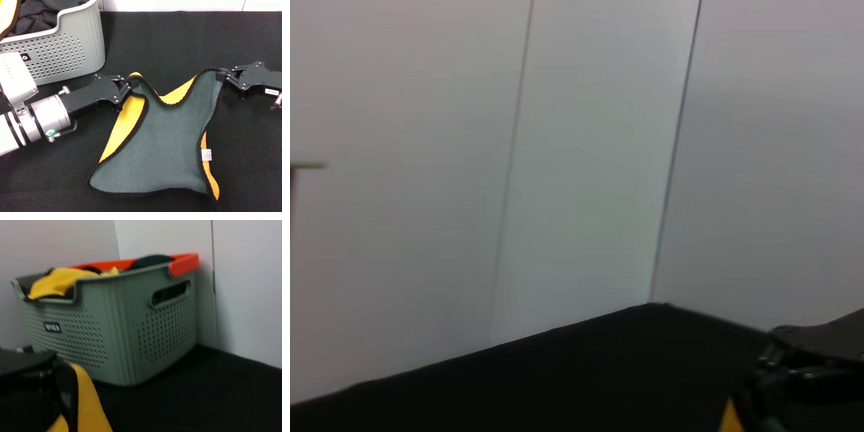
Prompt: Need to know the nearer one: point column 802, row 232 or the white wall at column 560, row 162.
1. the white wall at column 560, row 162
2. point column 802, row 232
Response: 1

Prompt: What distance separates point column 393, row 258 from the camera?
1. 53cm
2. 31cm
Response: 1

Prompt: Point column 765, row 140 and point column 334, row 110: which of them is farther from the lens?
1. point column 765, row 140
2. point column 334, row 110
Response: 1

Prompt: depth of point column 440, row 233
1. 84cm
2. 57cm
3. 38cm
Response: 2

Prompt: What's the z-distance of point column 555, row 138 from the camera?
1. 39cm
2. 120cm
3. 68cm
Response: 3

